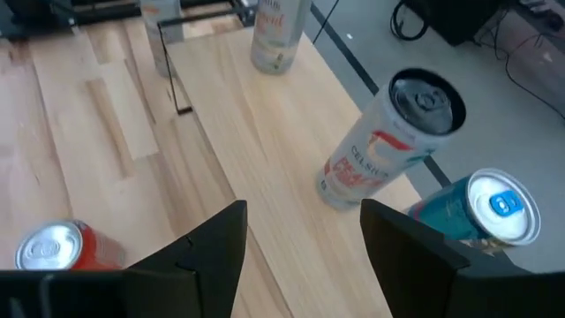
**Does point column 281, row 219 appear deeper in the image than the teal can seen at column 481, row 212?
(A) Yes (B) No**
A

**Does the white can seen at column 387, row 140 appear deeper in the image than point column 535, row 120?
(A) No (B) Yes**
A

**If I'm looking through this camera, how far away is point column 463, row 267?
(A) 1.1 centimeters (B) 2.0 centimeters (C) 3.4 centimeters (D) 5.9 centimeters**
D

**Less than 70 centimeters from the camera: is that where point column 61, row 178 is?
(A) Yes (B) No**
A

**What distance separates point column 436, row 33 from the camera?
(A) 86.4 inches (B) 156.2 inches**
A

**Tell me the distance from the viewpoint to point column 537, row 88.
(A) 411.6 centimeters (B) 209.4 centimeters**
B

